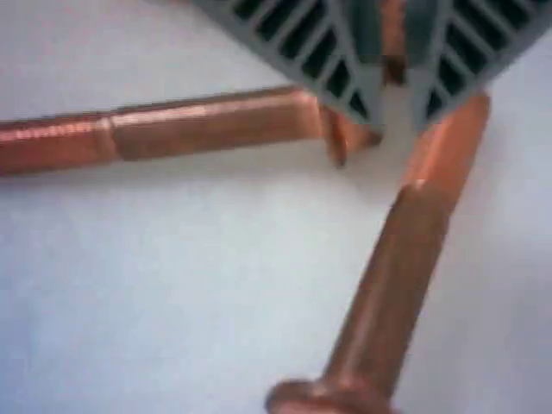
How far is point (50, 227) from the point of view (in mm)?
167

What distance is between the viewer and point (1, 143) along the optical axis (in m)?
0.137

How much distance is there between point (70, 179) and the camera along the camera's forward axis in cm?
15.5

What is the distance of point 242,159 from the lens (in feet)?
0.505

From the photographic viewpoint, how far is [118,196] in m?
0.160

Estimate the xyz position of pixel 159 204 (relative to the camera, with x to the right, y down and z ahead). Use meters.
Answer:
(-0.048, -0.001, 0.163)

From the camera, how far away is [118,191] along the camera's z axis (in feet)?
0.520

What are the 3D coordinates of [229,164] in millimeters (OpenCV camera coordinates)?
(-18, -17, 155)

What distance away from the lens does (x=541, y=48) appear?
13.6 cm

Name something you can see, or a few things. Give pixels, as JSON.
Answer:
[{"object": "slanted bolt", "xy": [397, 260]}, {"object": "level bolt", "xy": [173, 129]}]

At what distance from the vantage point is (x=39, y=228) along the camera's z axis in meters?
0.167
